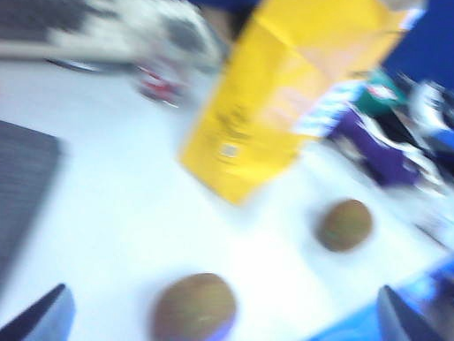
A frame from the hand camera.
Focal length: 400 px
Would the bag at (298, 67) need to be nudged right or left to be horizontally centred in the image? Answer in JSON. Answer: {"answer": "left"}
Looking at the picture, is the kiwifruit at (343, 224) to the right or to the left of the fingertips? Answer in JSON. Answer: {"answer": "right"}
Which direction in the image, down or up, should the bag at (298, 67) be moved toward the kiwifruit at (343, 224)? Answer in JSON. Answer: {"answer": "down"}
